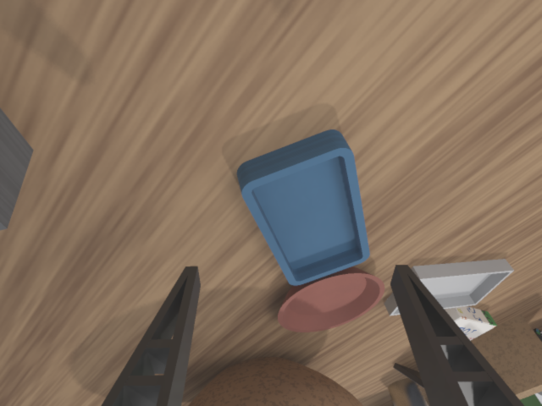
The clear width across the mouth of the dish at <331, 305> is 63 millimetres.
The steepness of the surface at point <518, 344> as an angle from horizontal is 90 deg.
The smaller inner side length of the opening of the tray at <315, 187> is 38 millimetres.
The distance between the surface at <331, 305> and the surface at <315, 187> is 120 millimetres.
